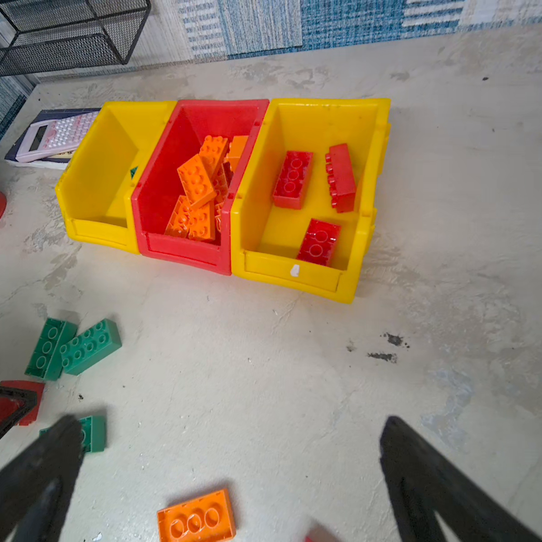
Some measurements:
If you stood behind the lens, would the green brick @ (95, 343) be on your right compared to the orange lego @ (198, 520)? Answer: no
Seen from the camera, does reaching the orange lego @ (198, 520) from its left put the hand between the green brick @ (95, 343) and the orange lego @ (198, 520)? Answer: yes
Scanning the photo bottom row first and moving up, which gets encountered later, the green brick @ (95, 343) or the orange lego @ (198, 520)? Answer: the green brick
